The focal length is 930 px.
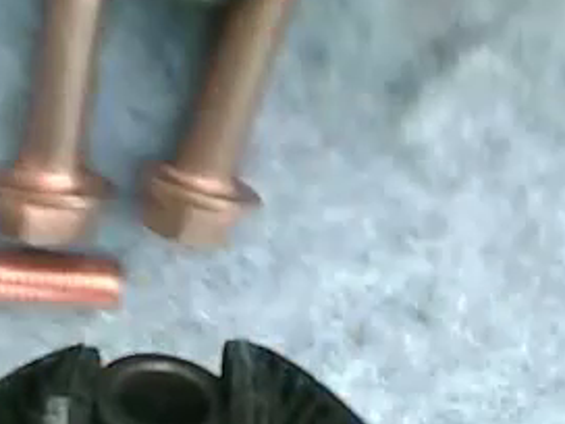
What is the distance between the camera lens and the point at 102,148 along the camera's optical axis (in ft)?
0.498

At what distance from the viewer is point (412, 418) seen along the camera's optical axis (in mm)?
174

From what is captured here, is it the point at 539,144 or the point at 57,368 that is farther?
the point at 539,144

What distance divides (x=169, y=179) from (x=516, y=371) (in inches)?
2.91

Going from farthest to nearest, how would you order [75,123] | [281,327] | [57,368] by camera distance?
1. [281,327]
2. [75,123]
3. [57,368]

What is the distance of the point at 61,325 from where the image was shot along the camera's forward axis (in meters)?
0.161

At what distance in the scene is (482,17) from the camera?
15.0 centimetres

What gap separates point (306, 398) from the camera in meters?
0.114

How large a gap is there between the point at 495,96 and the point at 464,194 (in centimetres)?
1.7

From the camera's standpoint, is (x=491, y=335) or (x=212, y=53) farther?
(x=491, y=335)

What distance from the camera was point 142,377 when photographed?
4.61 inches

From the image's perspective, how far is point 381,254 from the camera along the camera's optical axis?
0.532 feet

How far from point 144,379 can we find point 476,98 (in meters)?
0.073

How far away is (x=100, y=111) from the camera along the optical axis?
0.150 metres

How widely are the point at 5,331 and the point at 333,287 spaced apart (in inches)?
2.27

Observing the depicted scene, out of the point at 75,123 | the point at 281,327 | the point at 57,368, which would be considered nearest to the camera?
the point at 57,368

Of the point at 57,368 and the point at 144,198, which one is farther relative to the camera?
the point at 144,198

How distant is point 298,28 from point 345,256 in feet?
0.131

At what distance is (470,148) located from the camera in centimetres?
15.7

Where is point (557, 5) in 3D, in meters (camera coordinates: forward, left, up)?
(0.151, -0.043, 0.032)

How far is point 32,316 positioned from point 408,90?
0.244 ft

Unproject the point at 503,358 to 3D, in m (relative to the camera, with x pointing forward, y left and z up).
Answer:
(0.171, -0.039, -0.026)

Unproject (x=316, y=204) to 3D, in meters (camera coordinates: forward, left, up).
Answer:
(0.158, -0.006, 0.001)
